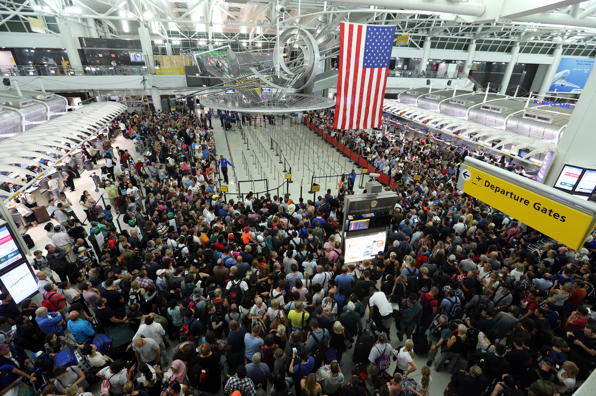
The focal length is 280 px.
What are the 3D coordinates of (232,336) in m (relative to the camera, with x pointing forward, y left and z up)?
(4.41, 1.02, -2.15)

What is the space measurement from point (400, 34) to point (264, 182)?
25302 millimetres

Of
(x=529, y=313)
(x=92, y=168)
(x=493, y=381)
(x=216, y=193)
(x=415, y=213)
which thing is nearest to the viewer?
(x=493, y=381)

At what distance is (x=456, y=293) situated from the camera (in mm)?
5148

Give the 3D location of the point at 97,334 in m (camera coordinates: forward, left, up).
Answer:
(4.83, 3.41, -2.32)

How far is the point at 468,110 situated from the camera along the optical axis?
1911 cm

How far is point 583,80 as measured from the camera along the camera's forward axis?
41.0 metres

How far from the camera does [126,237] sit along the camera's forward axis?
23.9 feet

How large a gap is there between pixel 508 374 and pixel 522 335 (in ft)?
2.11

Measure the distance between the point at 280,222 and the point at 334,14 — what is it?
79.0 ft

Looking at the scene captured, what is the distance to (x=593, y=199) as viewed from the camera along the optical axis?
9023 millimetres

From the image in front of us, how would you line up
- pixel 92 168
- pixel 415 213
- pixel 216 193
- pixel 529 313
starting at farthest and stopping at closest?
pixel 92 168, pixel 216 193, pixel 415 213, pixel 529 313

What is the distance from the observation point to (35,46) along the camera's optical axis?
2706 centimetres

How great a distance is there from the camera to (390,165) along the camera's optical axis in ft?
48.1

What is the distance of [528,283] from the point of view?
18.8 feet

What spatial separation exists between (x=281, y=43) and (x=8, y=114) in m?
14.3

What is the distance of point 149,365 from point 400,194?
9.49 meters

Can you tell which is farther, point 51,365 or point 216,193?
point 216,193

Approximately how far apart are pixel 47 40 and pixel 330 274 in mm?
36648

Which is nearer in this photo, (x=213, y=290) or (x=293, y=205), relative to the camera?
(x=213, y=290)

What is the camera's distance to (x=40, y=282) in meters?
6.05

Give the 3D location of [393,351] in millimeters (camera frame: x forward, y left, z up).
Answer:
(4402, -1486, -2386)

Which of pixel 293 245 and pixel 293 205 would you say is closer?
pixel 293 245
